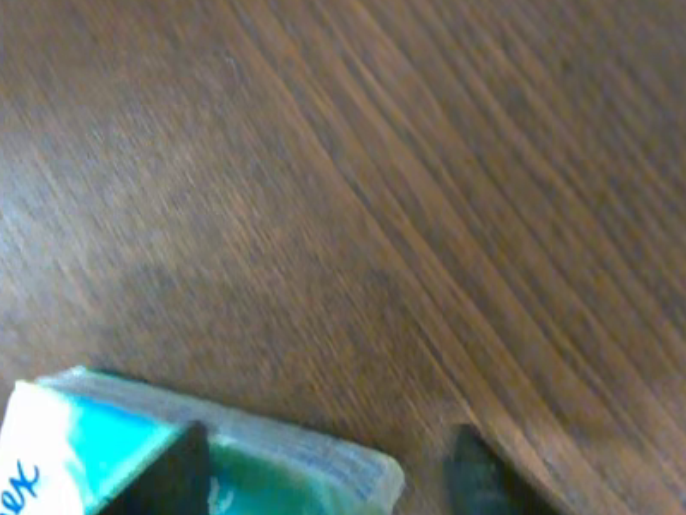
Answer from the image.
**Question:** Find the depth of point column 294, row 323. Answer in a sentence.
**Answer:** The distance between the lens and point column 294, row 323 is 0.122 metres.

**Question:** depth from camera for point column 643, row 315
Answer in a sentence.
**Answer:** Measured from the camera, point column 643, row 315 is 0.113 metres away.

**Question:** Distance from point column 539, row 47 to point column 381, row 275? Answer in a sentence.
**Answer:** The straight-line distance between point column 381, row 275 and point column 539, row 47 is 0.060 metres.

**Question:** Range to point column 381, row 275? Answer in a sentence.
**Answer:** The camera is separated from point column 381, row 275 by 0.121 metres.

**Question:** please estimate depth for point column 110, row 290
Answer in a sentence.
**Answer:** The distance between the lens and point column 110, row 290 is 0.129 metres.

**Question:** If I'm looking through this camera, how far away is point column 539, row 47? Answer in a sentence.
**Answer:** The z-distance from the camera to point column 539, row 47 is 0.120 metres.

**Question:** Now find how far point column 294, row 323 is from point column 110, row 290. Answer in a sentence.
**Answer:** The distance from point column 110, row 290 to point column 294, row 323 is 0.045 metres.

